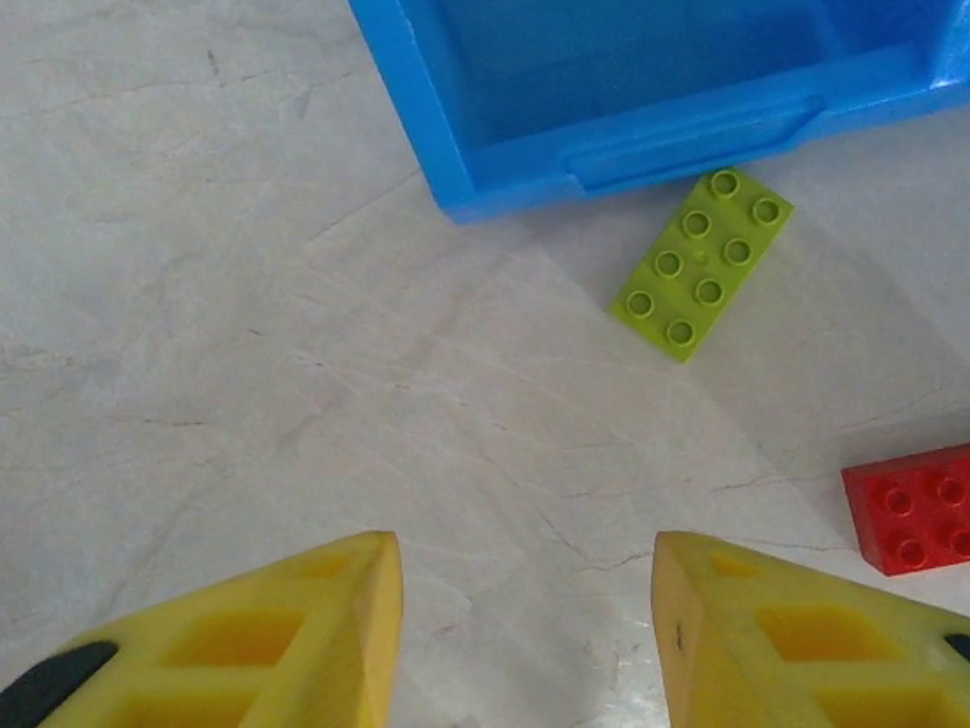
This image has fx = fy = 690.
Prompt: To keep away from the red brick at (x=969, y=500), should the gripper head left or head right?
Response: left

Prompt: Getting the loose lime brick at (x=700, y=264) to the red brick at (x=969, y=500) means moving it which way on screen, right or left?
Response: right

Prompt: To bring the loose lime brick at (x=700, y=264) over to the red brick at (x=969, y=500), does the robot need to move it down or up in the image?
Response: down

